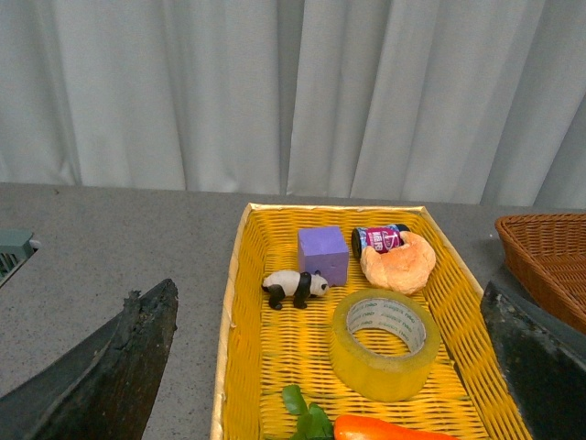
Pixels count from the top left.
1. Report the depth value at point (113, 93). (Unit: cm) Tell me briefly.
Roughly 60.7 cm.
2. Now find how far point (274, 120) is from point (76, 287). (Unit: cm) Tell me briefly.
Somewhere around 39.5 cm.
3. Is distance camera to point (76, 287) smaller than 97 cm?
yes
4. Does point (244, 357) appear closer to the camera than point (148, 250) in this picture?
yes
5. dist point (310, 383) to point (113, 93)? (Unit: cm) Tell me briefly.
Looks like 55.0 cm.
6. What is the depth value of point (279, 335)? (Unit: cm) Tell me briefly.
Depth: 42.0 cm.
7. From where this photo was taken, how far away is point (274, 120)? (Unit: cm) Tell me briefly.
That's 63.1 cm.
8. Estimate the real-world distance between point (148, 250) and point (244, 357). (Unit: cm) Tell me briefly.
Looks like 27.2 cm.
